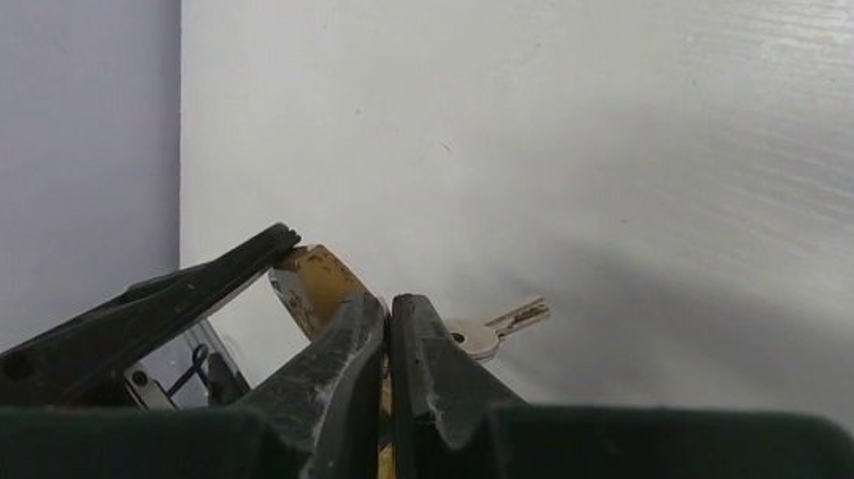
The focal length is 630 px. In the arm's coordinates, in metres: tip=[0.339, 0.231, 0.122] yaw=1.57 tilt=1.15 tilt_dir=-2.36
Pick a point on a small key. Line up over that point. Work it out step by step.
Small key: at (478, 338)
Going straight down, the gripper lands at: (675, 249)
Gap right in the picture ≈ 0.003 m
Gap up in the picture ≈ -0.013 m
Picture right, in the arm's axes = (cos(yaw), sin(yaw)) = (cos(1.57), sin(1.57)) = (0.001, 1.000)
Picture up, in the arm's axes = (-sin(yaw), cos(yaw)) = (-1.000, 0.001)
Move = gap right × picture right + gap up × picture up = 0.003 × (0.001, 1.000) + (-0.013) × (-1.000, 0.001) = (0.013, 0.003) m
Goal = tip + move = (0.339, 0.231) + (0.013, 0.003) = (0.352, 0.234) m
Distance to move = √(0.013² + 0.003²) = 0.013 m
Lined up before moving (within 0.02 m)? 0.013 < 0.02, so yes
